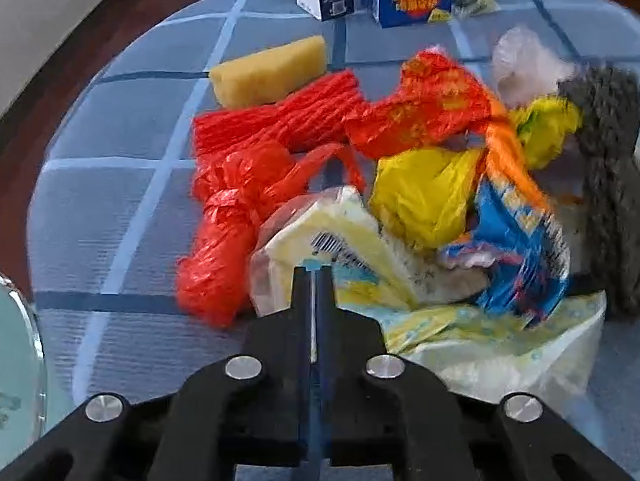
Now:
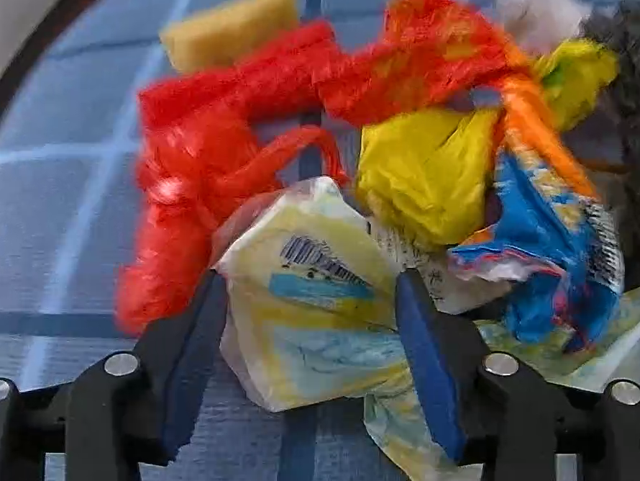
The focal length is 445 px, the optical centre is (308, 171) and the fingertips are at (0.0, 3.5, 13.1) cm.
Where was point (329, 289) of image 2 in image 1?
[346, 273]
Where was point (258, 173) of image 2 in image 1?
[295, 182]
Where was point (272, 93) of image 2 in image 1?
[306, 128]
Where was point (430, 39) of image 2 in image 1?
[433, 94]
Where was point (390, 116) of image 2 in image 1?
[400, 151]
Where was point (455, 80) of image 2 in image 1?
[451, 125]
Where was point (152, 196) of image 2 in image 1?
[213, 202]
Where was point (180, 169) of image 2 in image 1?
[237, 181]
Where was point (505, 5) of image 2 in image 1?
[498, 66]
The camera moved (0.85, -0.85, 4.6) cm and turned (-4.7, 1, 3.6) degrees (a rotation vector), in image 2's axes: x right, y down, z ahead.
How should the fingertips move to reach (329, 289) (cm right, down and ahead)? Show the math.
In image 1: (346, 273)
Lens distortion: small
With the camera's turn undone = (346, 273) rotated by (4.7, -1, -3.6) degrees = (343, 233)
Shift in y = 233 - 289 = -56 px
Pixels from centre = 233 - 171 = 62 px
Depth = (focal length * move down - pixels from centre * move ahead) / shift = (445 * (-0.85) - 62 * 4.6) / (-56) = (-378.25 - 285.2) / (-56) = -663.45 / (-56) = 11.8 cm
Right of the camera = (x - centre x) * depth / focal length = (329 - 308) * 11.8 / 445 = 0.6 cm
Down from the camera = (y - centre y) * depth / focal length = (289 - 171) * 11.8 / 445 = 3.1 cm
From the fingertips = (right, down, depth) - fingertips = (0.6, 3.1, 11.8) - (0.0, 3.5, 13.1) = (0.6, -0.4, -1.3) cm
Would the fingertips close on that exact spot? yes
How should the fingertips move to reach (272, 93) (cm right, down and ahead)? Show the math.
In image 1: (306, 128)
Lens distortion: small
With the camera's turn undone = (306, 128) rotated by (4.7, -1, -3.6) degrees = (294, 91)
Shift in x = 294 - 272 = 22 px
Pixels from centre = 294 - 308 = -14 px
Depth = (focal length * move right - pixels from centre * move ahead) / shift = (445 * 0.85 - (-14) * 4.6) / 22 = (378.25 - (-64.4)) / 22 = 442.65 / 22 = 20.1 cm
Right of the camera = (x - centre x) * depth / focal length = (272 - 308) * 20.1 / 445 = -1.6 cm
Down from the camera = (y - centre y) * depth / focal length = (93 - 171) * 20.1 / 445 = -3.5 cm
From the fingertips = (right, down, depth) - fingertips = (-1.6, -3.5, 20.1) - (0.0, 3.5, 13.1) = (-1.6, -7.0, 7.0) cm
Would the fingertips close on that exact spot? no
